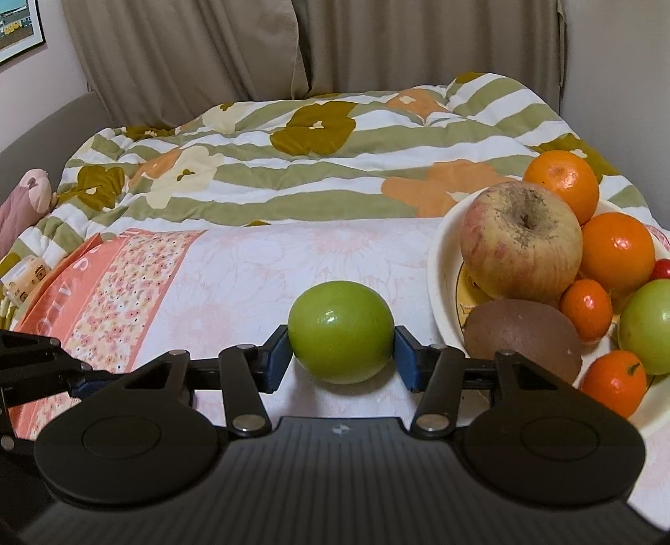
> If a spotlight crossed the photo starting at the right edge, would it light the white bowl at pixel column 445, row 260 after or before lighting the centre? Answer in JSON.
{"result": "before"}
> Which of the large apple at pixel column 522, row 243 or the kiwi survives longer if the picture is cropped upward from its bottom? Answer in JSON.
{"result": "the large apple"}
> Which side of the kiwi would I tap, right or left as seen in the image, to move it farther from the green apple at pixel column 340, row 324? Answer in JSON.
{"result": "left"}
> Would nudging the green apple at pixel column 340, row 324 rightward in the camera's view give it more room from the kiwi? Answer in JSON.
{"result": "no"}
